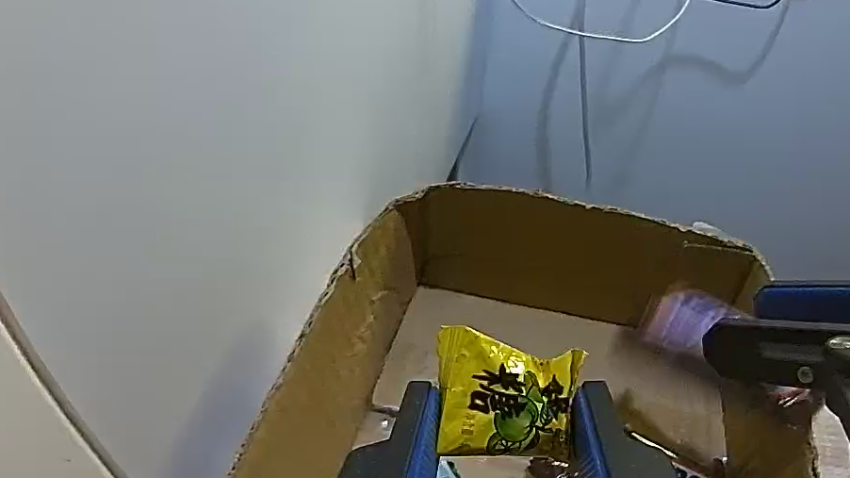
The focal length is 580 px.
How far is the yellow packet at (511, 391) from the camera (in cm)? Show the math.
Real size ≈ 2.8 cm
Edges: (441, 390), (573, 392)
Size in the image = √((573 - 441)² + (392 - 390)²) = 132 px
Distance from the camera = focal length · real size / size in the image = 580 · 2.8 / 132 = 12.3 cm
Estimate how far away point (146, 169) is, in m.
0.141
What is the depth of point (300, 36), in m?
0.220
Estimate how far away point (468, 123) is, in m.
0.662
